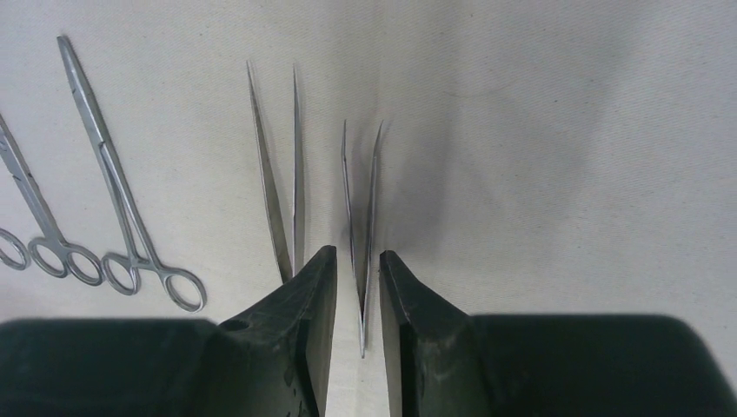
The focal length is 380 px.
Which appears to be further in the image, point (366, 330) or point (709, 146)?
point (366, 330)

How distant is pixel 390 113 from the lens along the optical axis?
123 millimetres

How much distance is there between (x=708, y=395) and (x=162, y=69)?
164mm

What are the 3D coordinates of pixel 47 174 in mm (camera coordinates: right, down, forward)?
(-160, -20, 188)

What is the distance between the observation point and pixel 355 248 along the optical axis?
15.5 centimetres

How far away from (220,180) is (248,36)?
0.199 feet

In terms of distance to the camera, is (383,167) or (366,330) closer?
(383,167)

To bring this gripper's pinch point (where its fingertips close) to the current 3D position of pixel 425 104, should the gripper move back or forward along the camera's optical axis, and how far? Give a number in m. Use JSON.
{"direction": "back", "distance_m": 0.031}

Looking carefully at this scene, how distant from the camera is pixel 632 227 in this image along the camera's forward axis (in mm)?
120

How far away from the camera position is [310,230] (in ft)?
0.52

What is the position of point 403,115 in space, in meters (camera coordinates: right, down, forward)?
(0.013, -0.032, 0.122)

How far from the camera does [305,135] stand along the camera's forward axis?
136 mm

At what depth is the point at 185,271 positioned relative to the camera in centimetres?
19.5

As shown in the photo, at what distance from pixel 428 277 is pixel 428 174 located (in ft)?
0.15

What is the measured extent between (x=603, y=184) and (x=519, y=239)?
0.104ft

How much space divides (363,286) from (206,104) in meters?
0.10

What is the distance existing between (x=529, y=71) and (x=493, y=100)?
0.040 ft

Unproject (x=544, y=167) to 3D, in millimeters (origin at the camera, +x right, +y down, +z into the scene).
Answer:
(57, -14, 118)

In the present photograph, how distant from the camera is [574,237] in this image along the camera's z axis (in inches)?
5.00

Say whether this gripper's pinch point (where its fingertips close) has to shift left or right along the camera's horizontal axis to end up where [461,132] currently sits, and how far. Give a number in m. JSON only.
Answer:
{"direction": "right", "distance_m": 0.034}

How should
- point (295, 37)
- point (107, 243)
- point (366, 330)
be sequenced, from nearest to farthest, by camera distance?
1. point (295, 37)
2. point (366, 330)
3. point (107, 243)

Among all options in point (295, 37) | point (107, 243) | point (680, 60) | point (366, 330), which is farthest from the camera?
point (107, 243)

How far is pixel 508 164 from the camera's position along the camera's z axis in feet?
0.40

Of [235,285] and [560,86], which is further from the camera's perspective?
[235,285]

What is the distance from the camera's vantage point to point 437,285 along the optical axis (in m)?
0.15

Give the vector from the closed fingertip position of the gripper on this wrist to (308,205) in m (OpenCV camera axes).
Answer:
(-0.019, -0.021, 0.002)

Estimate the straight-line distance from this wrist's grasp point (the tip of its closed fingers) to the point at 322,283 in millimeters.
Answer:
46
